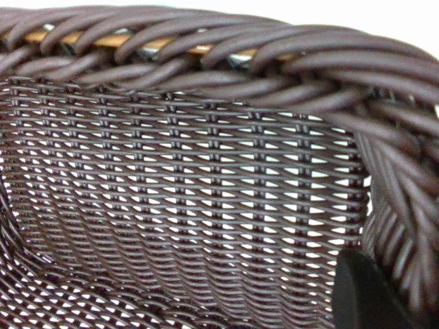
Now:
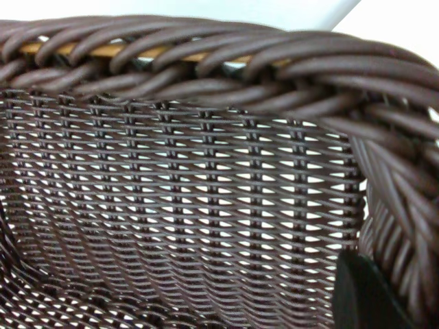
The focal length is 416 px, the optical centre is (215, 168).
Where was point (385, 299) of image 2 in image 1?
on the gripper
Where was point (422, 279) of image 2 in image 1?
on the gripper
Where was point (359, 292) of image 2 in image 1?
on the gripper
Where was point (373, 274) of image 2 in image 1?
on the gripper
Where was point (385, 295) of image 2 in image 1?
on the gripper
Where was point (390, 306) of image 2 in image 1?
on the gripper
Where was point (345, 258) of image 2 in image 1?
on the gripper
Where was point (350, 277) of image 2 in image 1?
on the gripper
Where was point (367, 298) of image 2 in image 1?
on the gripper
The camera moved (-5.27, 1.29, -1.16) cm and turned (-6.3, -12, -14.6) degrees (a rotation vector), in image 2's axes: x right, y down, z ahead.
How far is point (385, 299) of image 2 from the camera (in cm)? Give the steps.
In image 1: it moves with the camera, so can't triangulate
Depth by eye ≈ 9.6 cm
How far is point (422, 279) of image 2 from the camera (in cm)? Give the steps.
In image 1: it moves with the camera, so can't triangulate
Depth by eye ≈ 9.9 cm
